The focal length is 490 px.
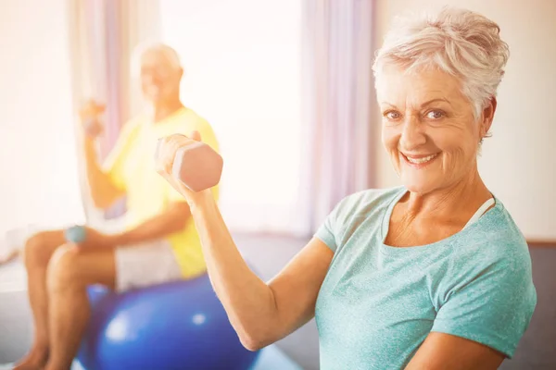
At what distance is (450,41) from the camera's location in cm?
73

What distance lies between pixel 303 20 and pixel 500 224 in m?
1.19

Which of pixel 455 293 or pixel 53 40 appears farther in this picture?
pixel 53 40

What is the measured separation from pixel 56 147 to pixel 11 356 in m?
0.65

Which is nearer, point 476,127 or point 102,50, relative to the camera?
point 476,127

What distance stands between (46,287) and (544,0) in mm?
1426

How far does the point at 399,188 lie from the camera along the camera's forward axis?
0.93m

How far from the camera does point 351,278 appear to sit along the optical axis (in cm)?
83

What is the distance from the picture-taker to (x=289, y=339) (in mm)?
1570

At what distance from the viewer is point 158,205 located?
4.45 ft

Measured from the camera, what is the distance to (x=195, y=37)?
6.61ft

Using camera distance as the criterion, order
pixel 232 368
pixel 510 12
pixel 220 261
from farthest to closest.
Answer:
pixel 232 368, pixel 510 12, pixel 220 261

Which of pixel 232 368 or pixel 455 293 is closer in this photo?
pixel 455 293

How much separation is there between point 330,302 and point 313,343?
77cm

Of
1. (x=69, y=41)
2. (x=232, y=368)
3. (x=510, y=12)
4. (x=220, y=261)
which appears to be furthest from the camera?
(x=69, y=41)

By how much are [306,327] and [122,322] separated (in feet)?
1.98

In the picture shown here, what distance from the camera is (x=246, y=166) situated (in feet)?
6.83

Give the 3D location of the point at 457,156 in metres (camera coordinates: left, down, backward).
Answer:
(-0.28, -0.04, -0.77)

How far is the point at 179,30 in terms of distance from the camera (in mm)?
1927

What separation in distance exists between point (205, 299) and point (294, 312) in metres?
0.50

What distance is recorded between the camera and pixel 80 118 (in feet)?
4.59

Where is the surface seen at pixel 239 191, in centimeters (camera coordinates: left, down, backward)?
(16, 3, -201)

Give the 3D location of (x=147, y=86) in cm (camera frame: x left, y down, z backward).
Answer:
(36, -28, -138)
